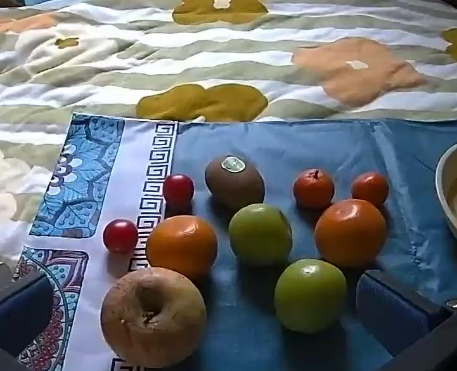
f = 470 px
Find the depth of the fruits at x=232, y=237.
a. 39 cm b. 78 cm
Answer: a.
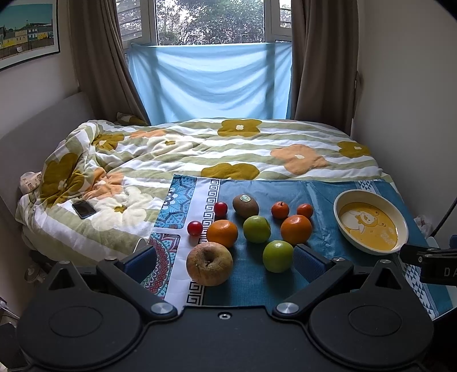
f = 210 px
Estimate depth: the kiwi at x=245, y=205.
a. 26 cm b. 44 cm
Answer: b.
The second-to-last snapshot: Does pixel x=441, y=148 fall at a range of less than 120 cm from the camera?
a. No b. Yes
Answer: b.
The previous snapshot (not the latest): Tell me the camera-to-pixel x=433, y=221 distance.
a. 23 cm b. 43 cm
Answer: b.
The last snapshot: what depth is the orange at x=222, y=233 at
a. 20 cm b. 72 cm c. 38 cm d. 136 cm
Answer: c.
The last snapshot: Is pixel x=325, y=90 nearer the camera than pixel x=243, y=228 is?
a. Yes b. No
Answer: b.
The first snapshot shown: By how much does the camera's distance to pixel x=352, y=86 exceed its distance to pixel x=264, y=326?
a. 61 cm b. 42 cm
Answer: a.
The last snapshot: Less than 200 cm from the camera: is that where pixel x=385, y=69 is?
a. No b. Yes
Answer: b.
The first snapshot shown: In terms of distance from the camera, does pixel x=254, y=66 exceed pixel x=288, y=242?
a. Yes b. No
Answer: a.
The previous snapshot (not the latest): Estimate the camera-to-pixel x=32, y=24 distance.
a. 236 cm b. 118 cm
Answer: b.
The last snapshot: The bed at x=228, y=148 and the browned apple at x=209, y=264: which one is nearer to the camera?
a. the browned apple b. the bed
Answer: a.
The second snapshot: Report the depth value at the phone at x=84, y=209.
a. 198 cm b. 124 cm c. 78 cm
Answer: c.
